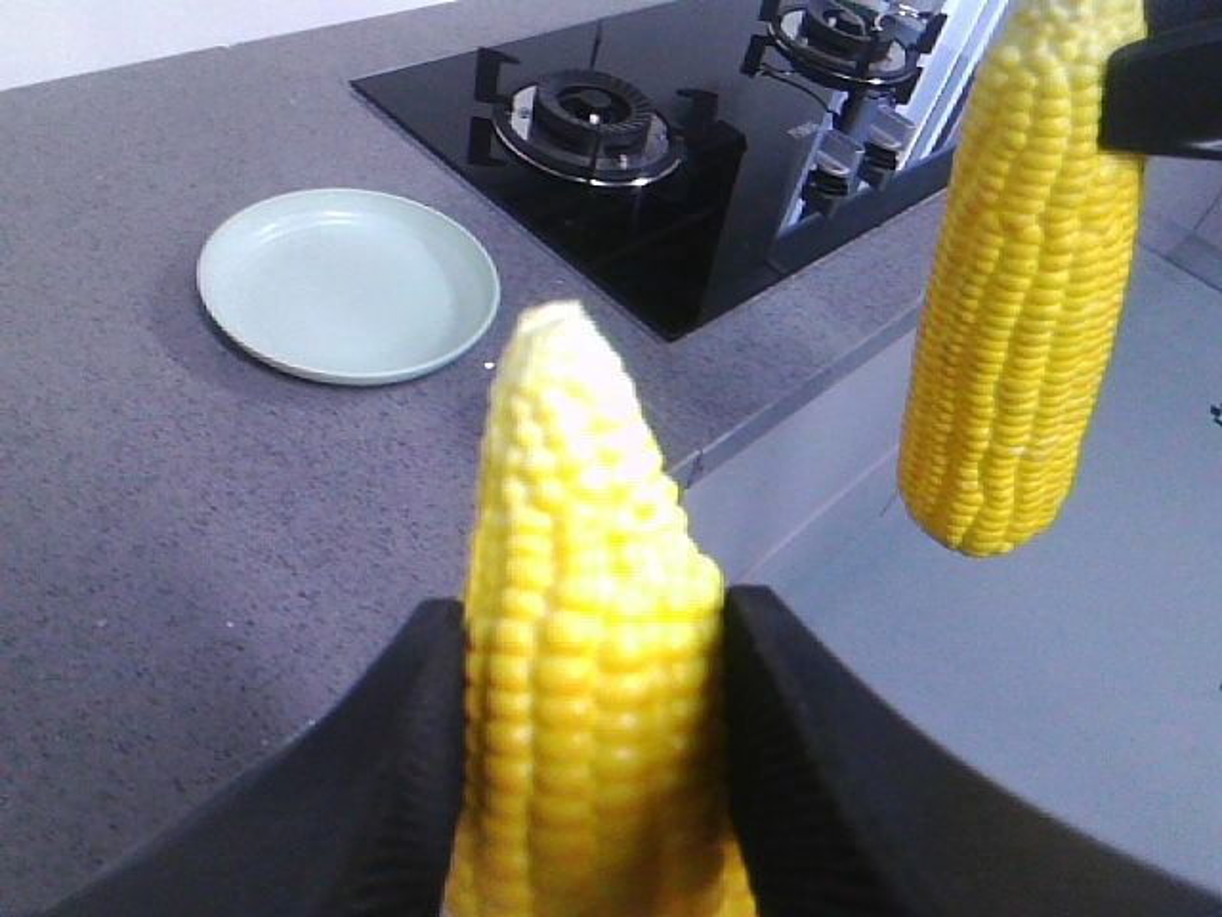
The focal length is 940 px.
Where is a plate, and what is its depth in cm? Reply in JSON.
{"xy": [337, 285], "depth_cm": 66.3}
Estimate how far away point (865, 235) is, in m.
0.84
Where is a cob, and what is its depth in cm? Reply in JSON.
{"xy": [1024, 295], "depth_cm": 21.2}
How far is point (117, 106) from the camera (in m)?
0.76
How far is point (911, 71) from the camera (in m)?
1.06
